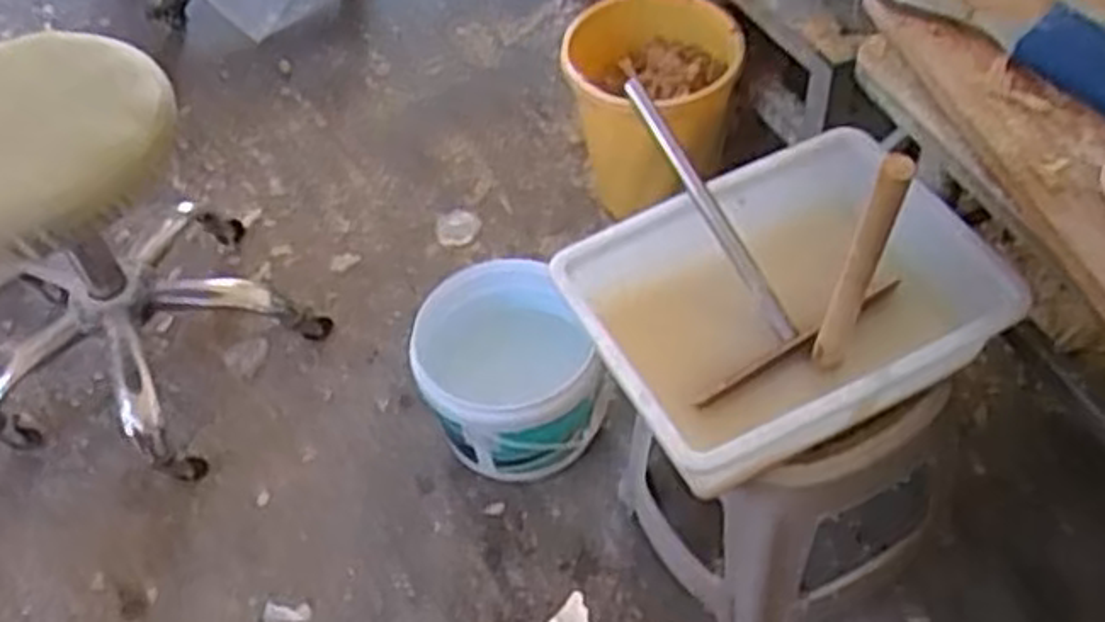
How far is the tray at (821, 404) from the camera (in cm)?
101.5
